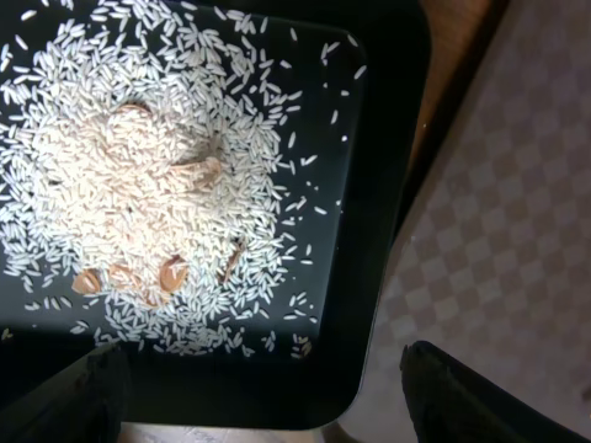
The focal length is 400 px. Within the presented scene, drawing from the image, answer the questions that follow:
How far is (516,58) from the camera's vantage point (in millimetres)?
195

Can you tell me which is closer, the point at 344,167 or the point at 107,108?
the point at 107,108

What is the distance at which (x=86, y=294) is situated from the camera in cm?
18.5

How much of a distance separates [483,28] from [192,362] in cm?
21.3

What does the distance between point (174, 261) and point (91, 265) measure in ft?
0.13

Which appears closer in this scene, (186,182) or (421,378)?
(421,378)

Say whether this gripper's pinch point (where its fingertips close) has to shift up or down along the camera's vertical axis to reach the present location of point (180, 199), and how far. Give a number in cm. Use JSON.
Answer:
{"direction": "up", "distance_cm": 4.4}

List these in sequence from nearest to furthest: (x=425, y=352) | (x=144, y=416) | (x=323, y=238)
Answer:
1. (x=425, y=352)
2. (x=144, y=416)
3. (x=323, y=238)

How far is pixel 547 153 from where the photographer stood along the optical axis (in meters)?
0.21

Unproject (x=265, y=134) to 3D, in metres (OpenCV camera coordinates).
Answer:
(-0.014, -0.040, 0.182)

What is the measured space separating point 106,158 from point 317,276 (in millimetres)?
114

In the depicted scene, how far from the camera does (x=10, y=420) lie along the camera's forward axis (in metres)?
0.06

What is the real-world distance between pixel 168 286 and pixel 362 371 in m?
0.10

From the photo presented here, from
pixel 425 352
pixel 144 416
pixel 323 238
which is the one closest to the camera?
pixel 425 352

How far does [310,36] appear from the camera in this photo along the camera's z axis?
0.581ft

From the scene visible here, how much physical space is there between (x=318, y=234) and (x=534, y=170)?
115 millimetres

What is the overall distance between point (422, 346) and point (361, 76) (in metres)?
0.13

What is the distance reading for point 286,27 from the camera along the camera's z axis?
0.571 feet

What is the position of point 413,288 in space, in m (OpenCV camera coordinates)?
(0.061, 0.035, 0.215)

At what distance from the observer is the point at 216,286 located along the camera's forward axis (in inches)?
7.68

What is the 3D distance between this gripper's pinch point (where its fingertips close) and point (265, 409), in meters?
0.10

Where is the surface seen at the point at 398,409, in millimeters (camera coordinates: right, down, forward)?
(58, 107, 232)

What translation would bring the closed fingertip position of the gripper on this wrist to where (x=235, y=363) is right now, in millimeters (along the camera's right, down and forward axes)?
(-23, 40, 111)

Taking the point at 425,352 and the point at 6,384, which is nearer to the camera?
the point at 425,352

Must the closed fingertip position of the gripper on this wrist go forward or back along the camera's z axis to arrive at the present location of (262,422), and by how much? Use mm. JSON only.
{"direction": "forward", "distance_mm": 80}

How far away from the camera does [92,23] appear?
160 mm

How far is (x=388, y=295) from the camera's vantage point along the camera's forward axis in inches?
8.42
